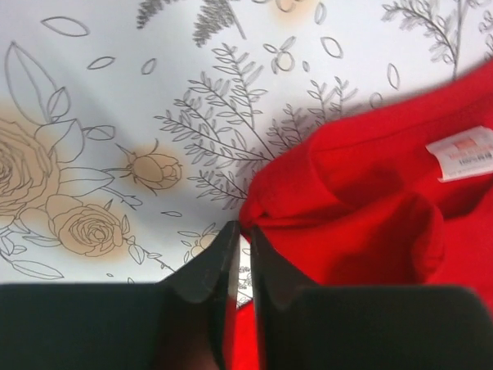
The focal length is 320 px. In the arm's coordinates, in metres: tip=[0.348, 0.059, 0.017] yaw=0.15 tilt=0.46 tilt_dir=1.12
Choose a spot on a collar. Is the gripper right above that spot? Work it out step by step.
Collar: at (244, 230)
Going straight down, the gripper lands at: (242, 230)
Error right in the image ≈ 0.001 m
Error up in the image ≈ 0.001 m
Image right, in the arm's axes = (cos(yaw), sin(yaw)) = (cos(0.15), sin(0.15)) = (0.989, 0.149)
Image up, in the arm's axes = (-sin(yaw), cos(yaw)) = (-0.149, 0.989)
Move = error right × image right + error up × image up = 0.001 × (0.989, 0.149) + 0.001 × (-0.149, 0.989) = (0.001, 0.001) m
New position = tip + move = (0.348, 0.059) + (0.001, 0.001) = (0.349, 0.060) m
Distance to move = √(0.001² + 0.001²) = 0.001 m
Lined up (within 0.02 m)? 0.001 < 0.02, so yes
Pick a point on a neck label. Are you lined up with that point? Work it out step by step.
Neck label: at (468, 152)
Going straight down, the gripper lands at: (242, 230)
Error right in the image ≈ 0.095 m
Error up in the image ≈ 0.037 m
Image right, in the arm's axes = (cos(yaw), sin(yaw)) = (cos(0.15), sin(0.15)) = (0.989, 0.149)
Image up, in the arm's axes = (-sin(yaw), cos(yaw)) = (-0.149, 0.989)
Move = error right × image right + error up × image up = 0.095 × (0.989, 0.149) + 0.037 × (-0.149, 0.989) = (0.088, 0.051) m
New position = tip + move = (0.348, 0.059) + (0.088, 0.051) = (0.436, 0.110) m
Distance to move = √(0.088² + 0.051²) = 0.102 m
Lined up (within 0.02 m)? 0.102 ≥ 0.02, so no
